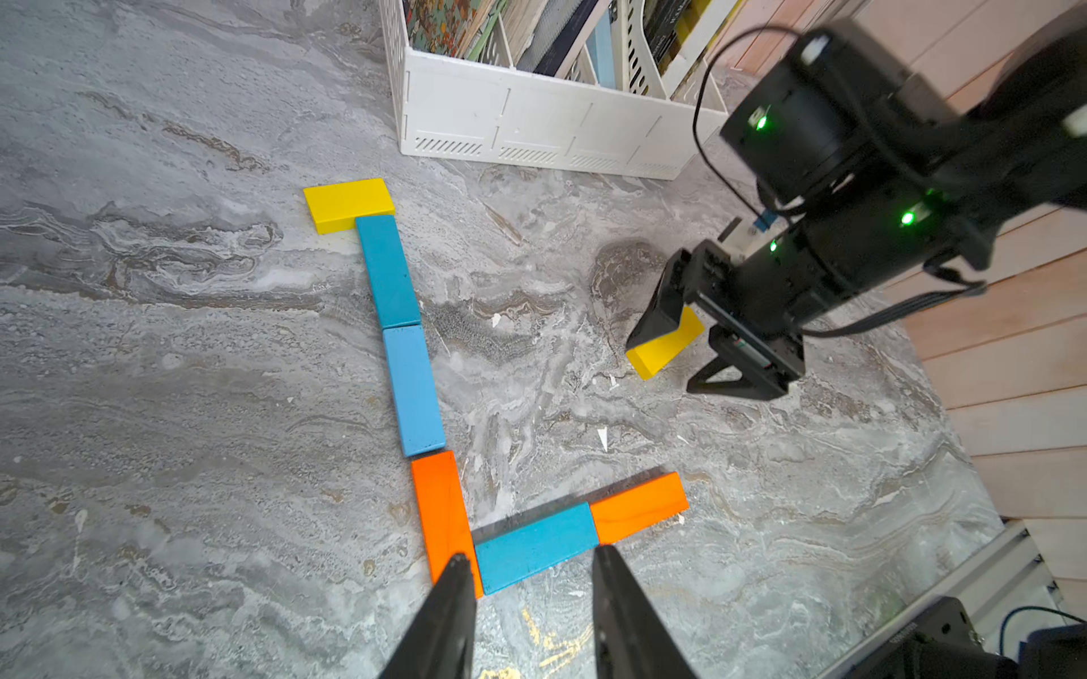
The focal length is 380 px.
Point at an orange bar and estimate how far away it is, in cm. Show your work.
Location: (443, 515)
Edge pixels: (423, 532), (468, 523)
Size in the image = √((468 - 423)² + (532 - 523)²) = 46 px
Physical size ≈ 2.9 cm
Distance from the camera = focal length × physical size / size in the image = 380 × 2.9 / 46 = 24.0 cm
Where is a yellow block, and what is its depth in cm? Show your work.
Location: (337, 203)
Edge pixels: (311, 211), (390, 196)
Size in the image = √((390 - 311)² + (211 - 196)²) = 80 px
Physical size ≈ 5.9 cm
Distance from the camera = focal length × physical size / size in the image = 380 × 5.9 / 80 = 28.0 cm
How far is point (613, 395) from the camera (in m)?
0.338
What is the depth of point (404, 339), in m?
0.277
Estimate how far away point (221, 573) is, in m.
0.213
